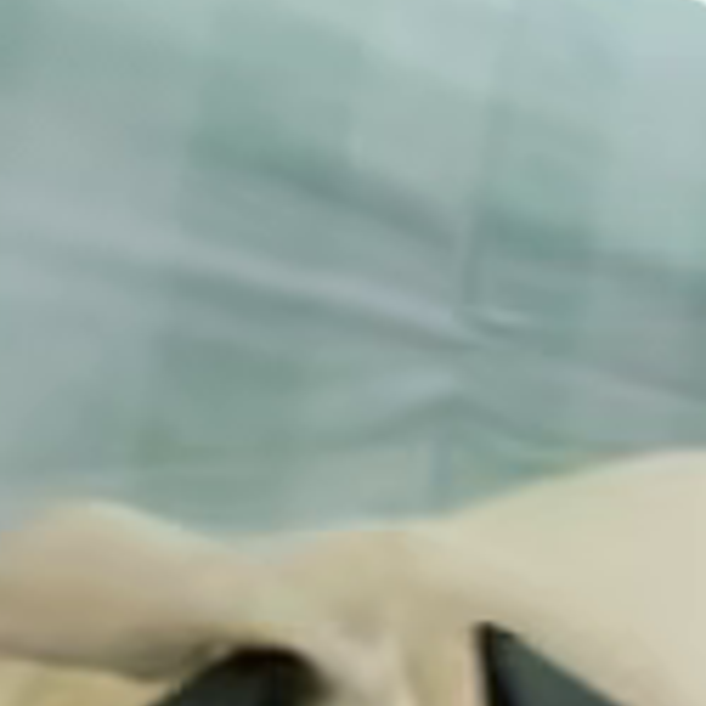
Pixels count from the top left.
The surface at x=505, y=273 is how far from the camera?
Answer: around 13.8 inches
The surface at x=319, y=437 is how far from the camera?
Answer: around 12.6 inches
Is the camera closer to the surface at x=674, y=53 than to the surface at x=234, y=217? (yes/no)
Answer: no
Is the surface at x=307, y=14 less than 20 inches out from the lens? (yes/no)
Answer: yes
Need depth of the surface at x=245, y=121 from the camera.
Answer: around 12.5 inches
depth of the surface at x=290, y=369
Answer: around 12.5 inches
